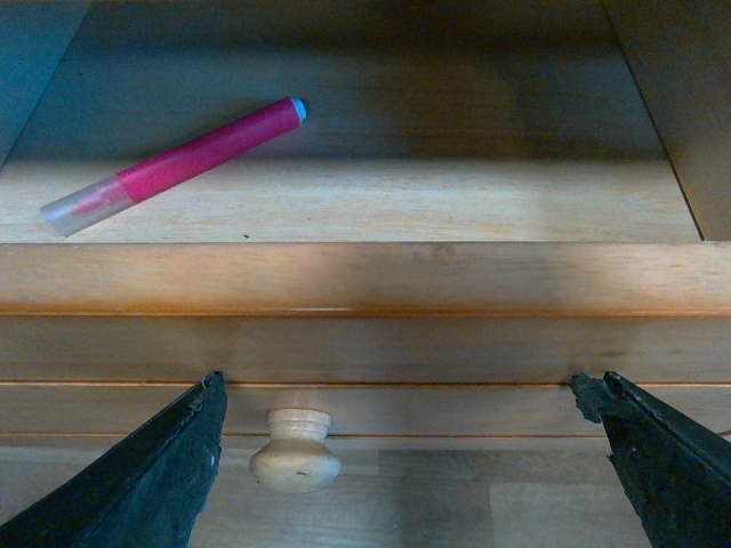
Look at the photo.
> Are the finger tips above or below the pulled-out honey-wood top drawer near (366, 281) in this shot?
below
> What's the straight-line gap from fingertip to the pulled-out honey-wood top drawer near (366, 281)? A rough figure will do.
36 mm
